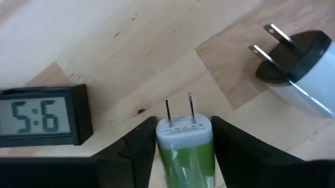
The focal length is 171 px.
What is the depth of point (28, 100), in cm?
9.6
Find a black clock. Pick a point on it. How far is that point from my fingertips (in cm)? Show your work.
Where the fingertips would meet: pixel (184, 124), depth ≈ 10.9 cm
Black clock: pixel (38, 116), depth ≈ 9.7 cm
Ahead = object depth − fingertip depth = 9.7 − 10.9 = -1.2 cm
Right of the fingertips ≈ -8.5 cm
Down from the fingertips ≈ -0.6 cm
Total distance = √(ahead² + right² + down²) = √((-1.2)² + (-8.5)² + (-0.6)²) = 8.6 cm
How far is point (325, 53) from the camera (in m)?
0.071
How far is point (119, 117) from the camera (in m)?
0.110
